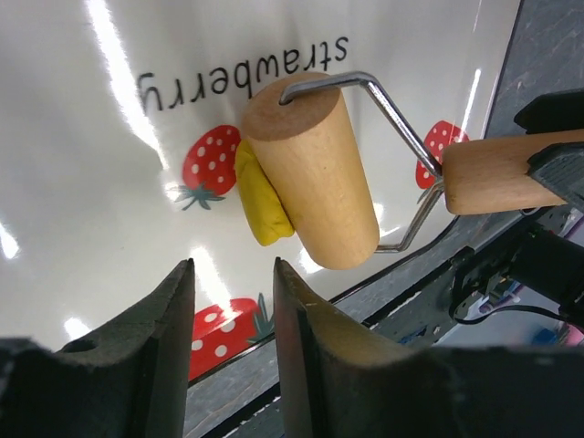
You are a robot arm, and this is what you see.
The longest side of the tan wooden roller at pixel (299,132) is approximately 9.1 cm.
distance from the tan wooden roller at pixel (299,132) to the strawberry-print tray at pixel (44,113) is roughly 9.1 cm
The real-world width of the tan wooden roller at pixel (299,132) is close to 3.7 cm.
